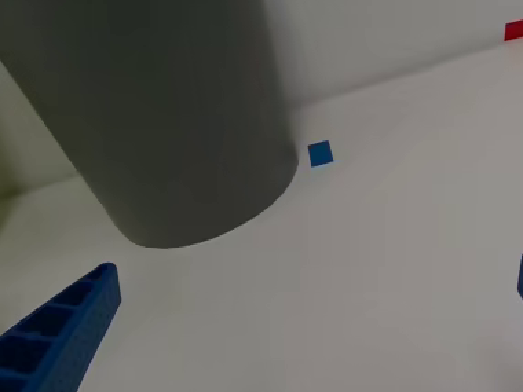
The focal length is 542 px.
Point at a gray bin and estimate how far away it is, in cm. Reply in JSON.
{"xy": [148, 74], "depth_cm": 32.2}
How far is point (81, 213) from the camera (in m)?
0.469
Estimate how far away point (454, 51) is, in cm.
55.6
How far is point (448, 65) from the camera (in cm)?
54.5
